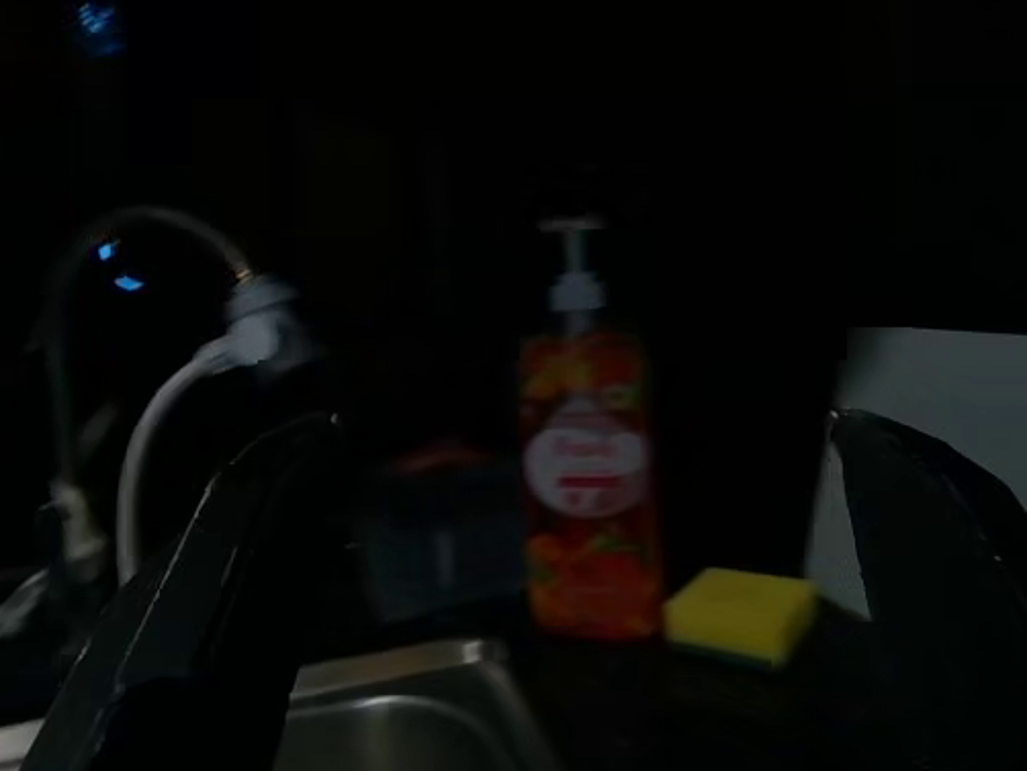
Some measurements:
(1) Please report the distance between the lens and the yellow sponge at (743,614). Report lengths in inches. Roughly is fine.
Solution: 19 inches
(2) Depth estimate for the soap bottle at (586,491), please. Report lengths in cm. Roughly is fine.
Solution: 50 centimetres
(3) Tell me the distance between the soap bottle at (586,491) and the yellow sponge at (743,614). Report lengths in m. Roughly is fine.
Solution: 0.12 metres
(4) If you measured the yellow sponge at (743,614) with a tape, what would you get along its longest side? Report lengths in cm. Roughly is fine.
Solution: 9 centimetres
